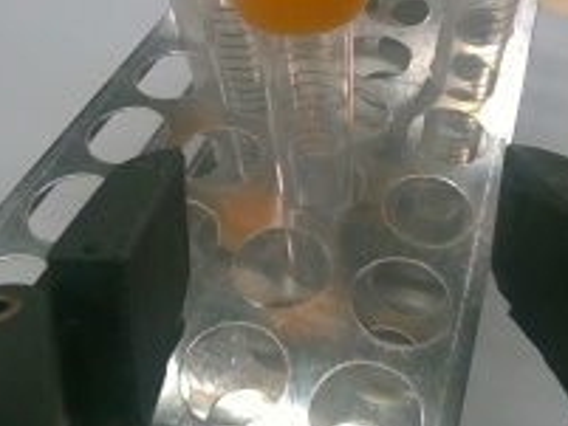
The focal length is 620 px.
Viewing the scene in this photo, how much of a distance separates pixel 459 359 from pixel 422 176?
0.04 metres

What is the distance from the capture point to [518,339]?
0.19 meters

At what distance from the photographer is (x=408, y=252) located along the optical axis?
12.0cm

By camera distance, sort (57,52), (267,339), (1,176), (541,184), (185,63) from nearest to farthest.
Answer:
(541,184), (267,339), (185,63), (1,176), (57,52)

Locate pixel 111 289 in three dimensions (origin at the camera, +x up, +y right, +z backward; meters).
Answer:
(-0.009, -0.020, -0.072)

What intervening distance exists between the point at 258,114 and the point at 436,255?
0.184 ft

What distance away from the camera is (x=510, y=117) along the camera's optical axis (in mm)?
144

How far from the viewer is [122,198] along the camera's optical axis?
85mm

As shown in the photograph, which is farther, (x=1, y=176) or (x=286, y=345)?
(x=1, y=176)

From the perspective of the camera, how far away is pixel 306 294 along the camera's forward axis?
115 mm

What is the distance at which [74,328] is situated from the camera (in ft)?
0.24

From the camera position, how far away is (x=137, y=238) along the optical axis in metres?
0.08

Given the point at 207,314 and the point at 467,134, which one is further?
the point at 467,134

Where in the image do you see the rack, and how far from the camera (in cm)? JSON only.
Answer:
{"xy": [125, 128], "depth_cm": 14.7}

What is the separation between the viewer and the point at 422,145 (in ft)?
0.45

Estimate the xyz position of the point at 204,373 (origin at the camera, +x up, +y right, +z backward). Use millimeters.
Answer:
(-27, -13, -106)

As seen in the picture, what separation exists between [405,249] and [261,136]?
0.04 meters

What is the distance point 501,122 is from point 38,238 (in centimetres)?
10.6
